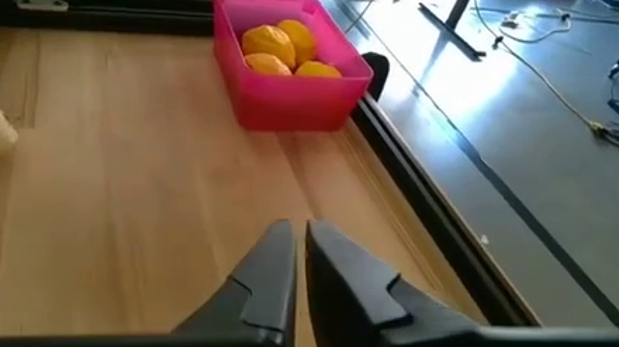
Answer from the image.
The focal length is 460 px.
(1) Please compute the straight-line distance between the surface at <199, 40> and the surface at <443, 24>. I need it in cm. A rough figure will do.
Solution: About 311 cm apart.
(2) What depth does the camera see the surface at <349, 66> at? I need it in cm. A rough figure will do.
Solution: The surface at <349, 66> sits about 47 cm away.
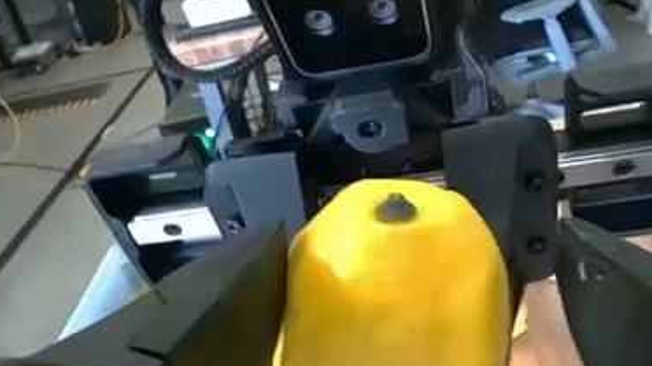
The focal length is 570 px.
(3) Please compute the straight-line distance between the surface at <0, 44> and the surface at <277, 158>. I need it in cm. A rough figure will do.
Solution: About 595 cm apart.
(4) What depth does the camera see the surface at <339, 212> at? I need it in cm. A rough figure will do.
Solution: The surface at <339, 212> sits about 10 cm away.
